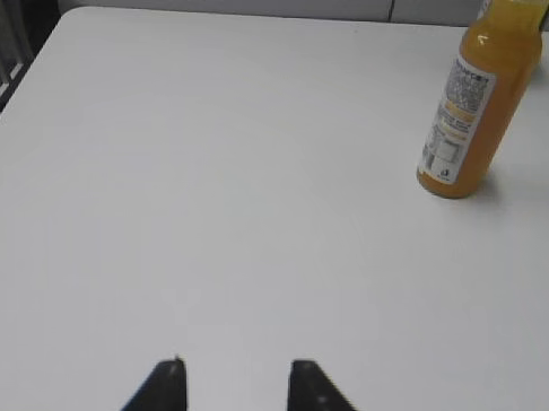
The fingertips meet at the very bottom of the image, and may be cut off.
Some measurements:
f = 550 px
- Along the direction of approach, how far does the bottle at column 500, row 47 lie ahead of the tips?
- Around 29.8 cm to go.
- Looking at the image, how far left or right of the fingertips is the bottle?
- My estimate is 17.9 cm right.
- Up-down offset from the TCP line to the bottle, per the wrist camera?
- Nudge it 7.2 cm up.
